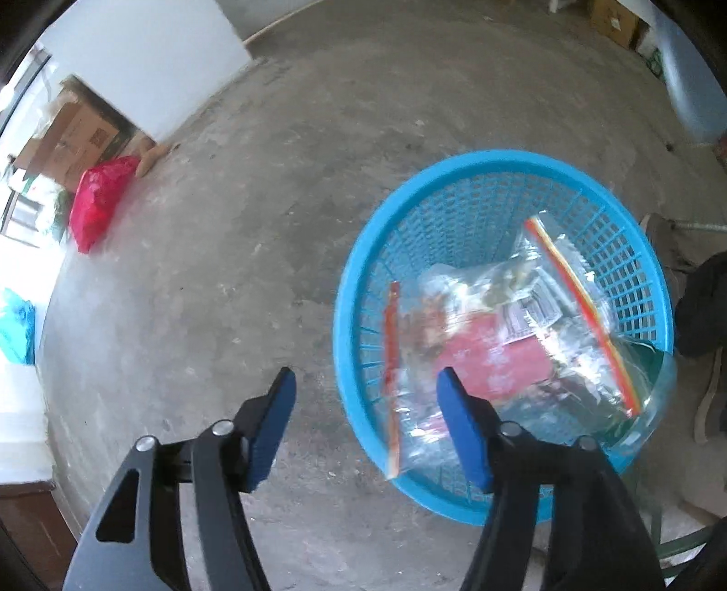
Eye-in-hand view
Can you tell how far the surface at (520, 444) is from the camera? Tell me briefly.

2.6 inches from the camera.

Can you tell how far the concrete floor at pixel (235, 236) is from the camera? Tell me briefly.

18.5 inches from the camera.

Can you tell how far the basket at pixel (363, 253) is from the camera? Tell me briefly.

6.7 inches from the camera.

